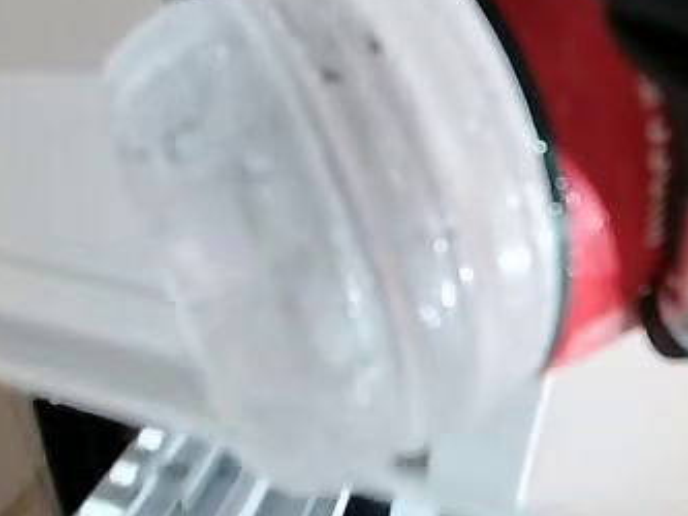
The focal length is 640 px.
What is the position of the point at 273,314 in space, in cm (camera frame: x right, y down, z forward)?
(-0.7, 0.6, 7.0)

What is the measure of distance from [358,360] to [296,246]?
14 mm

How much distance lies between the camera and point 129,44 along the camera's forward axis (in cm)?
7.8

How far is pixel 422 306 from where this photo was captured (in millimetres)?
68

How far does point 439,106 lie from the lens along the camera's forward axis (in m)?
0.066

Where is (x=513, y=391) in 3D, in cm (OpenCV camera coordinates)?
(2.1, 1.6, 7.8)

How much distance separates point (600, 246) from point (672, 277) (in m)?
0.013

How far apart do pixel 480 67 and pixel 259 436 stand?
0.160 feet

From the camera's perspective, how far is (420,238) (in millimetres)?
66

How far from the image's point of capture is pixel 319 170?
0.212 ft

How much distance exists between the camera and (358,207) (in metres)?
0.064

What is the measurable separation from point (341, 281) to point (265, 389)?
0.016 metres

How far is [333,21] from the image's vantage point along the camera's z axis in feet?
0.223

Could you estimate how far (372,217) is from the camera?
2.54 inches

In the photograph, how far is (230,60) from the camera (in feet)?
0.224

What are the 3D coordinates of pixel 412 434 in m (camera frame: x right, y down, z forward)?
(0.008, 0.021, 0.075)

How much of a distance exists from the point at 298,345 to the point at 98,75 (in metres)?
0.256

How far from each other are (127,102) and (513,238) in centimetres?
4.5
